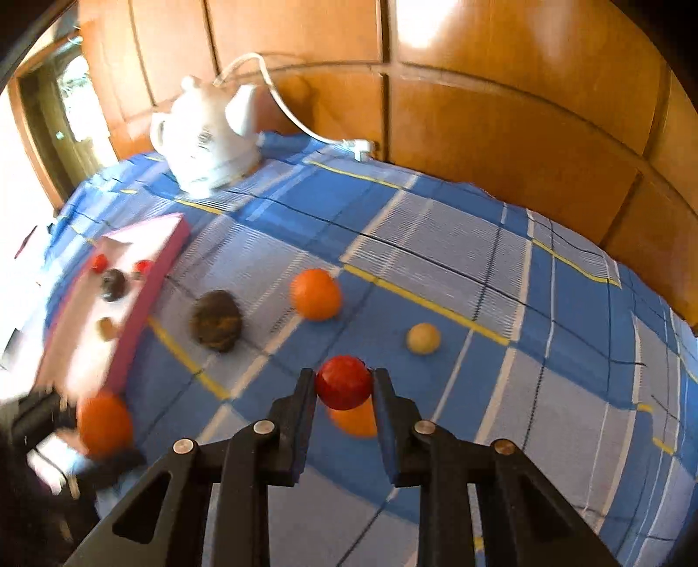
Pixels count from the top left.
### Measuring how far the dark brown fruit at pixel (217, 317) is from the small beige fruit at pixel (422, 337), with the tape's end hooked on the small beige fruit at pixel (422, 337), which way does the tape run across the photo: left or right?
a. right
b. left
b

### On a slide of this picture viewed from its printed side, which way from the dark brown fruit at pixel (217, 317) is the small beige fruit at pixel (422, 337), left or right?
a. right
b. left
a

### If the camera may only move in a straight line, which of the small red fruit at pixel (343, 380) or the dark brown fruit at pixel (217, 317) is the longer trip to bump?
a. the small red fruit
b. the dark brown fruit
b

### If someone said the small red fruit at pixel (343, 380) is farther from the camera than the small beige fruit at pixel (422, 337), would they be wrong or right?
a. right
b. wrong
b

